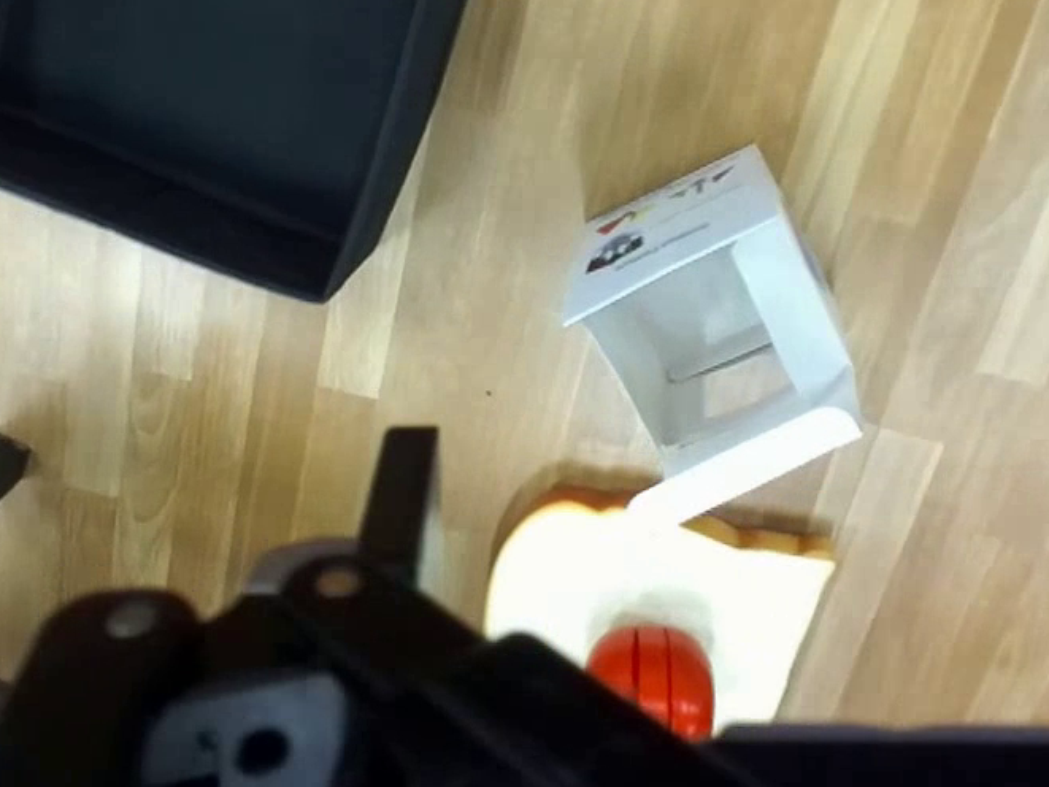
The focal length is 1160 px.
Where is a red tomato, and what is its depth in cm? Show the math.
Pixel: (649, 664)
Opposite edges: (608, 633), (712, 705)
Apparent span = sqrt((712 - 608)^2 + (705 - 633)^2) = 126 px
Physical span: about 4.9 cm
Distance = focal length * physical span / apparent span = 1160 * 4.9 / 126 = 45.1 cm
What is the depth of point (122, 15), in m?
0.434
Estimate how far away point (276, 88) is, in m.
0.437
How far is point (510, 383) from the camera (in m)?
0.486
